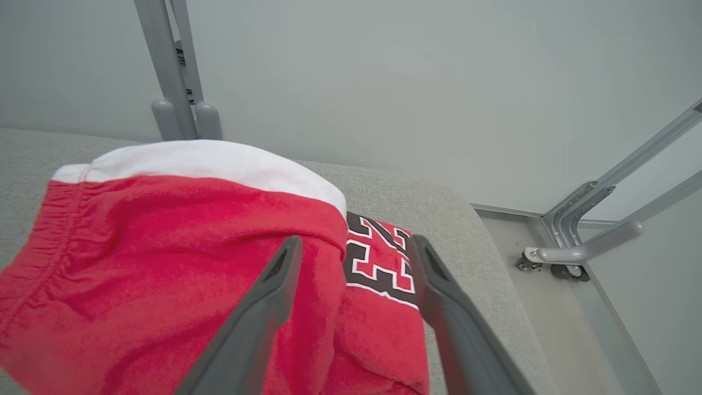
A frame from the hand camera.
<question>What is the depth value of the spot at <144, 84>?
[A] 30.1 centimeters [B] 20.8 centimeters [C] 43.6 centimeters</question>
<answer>C</answer>
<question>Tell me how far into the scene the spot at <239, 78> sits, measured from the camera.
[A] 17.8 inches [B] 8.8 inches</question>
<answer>A</answer>
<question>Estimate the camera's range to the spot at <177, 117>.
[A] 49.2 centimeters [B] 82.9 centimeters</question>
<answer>A</answer>
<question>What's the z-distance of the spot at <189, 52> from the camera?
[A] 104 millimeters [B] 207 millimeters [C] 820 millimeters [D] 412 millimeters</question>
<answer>D</answer>
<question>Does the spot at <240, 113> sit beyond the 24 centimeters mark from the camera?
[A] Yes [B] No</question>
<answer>A</answer>
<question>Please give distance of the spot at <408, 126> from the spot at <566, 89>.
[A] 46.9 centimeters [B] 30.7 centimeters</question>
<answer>B</answer>
